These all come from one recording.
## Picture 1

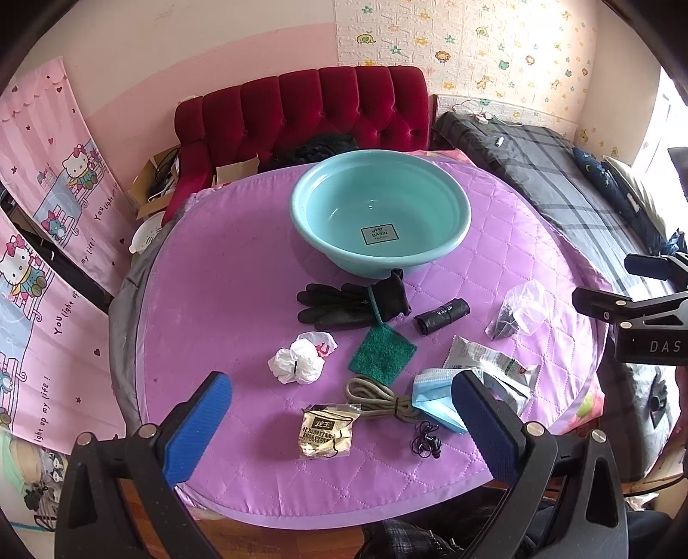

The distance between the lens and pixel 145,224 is 0.959 m.
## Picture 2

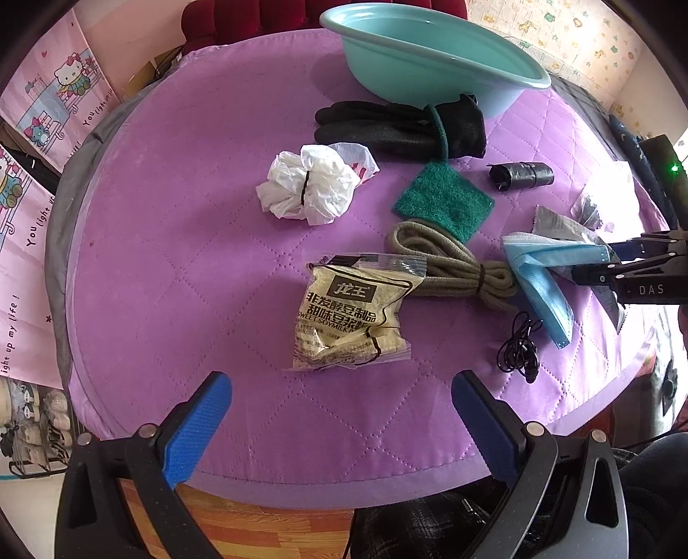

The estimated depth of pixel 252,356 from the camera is 0.163 m.
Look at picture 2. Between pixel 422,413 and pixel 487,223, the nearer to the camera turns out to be pixel 422,413.
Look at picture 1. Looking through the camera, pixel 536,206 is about 0.781 m away.
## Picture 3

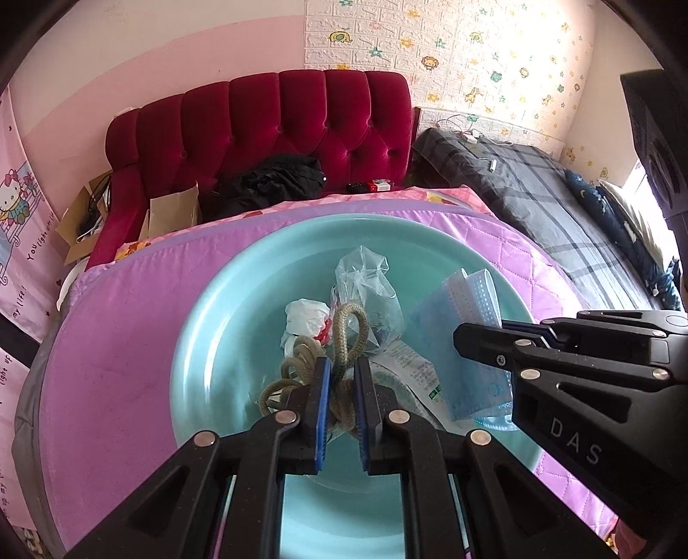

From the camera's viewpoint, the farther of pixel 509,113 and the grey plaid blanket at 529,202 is pixel 509,113.
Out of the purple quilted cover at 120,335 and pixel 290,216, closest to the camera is the purple quilted cover at 120,335.
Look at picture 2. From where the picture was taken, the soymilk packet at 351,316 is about 0.136 m away.
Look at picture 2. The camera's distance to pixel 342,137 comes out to 0.190 m.
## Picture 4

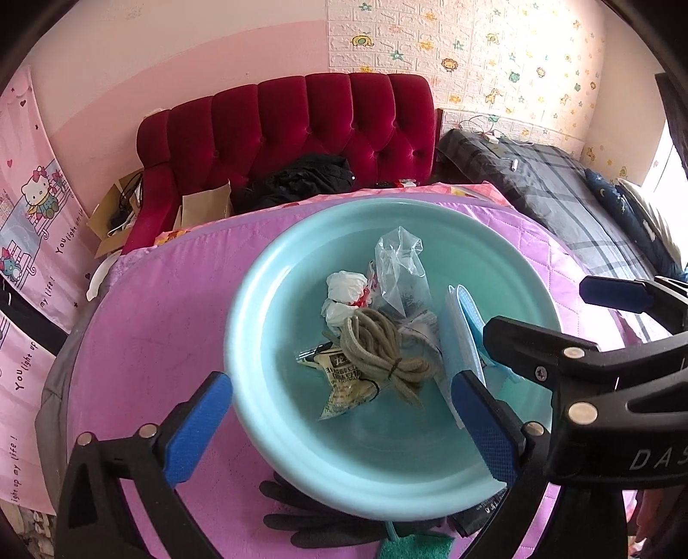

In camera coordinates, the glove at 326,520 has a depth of 0.154 m.
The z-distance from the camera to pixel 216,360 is 0.257 m.
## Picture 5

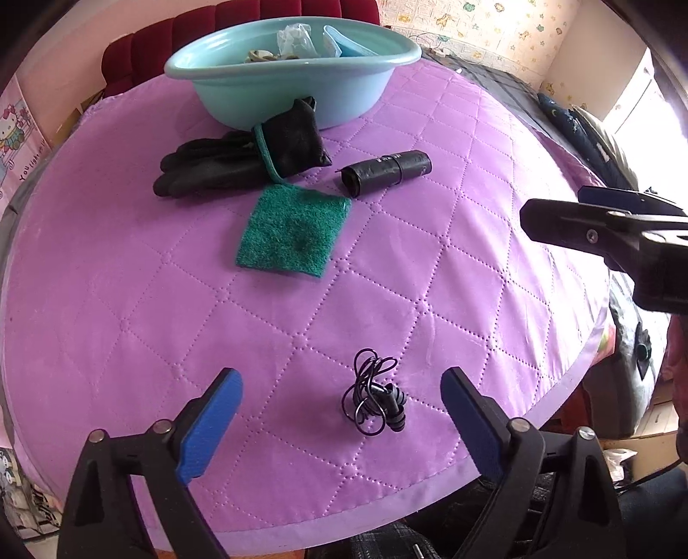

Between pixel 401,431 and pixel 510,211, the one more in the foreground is pixel 401,431.
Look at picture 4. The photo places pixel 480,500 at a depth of 0.105 m.
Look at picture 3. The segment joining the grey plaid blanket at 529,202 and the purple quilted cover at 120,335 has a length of 1.291 m.
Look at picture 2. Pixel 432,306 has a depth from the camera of 0.172 m.
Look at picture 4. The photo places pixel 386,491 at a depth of 0.126 m.
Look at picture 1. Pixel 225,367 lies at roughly 0.342 m from the camera.
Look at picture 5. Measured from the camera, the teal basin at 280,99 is 0.166 m away.
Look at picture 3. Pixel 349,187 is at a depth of 1.007 m.
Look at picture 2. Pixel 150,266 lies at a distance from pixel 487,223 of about 0.284 m.
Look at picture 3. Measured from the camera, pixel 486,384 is 0.124 m away.
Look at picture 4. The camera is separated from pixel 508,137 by 1.088 m.
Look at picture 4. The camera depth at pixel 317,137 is 0.885 m.
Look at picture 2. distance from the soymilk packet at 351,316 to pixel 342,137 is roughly 0.152 m
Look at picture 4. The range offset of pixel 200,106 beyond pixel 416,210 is 0.459 m.
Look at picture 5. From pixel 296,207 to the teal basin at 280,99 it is 0.098 m.
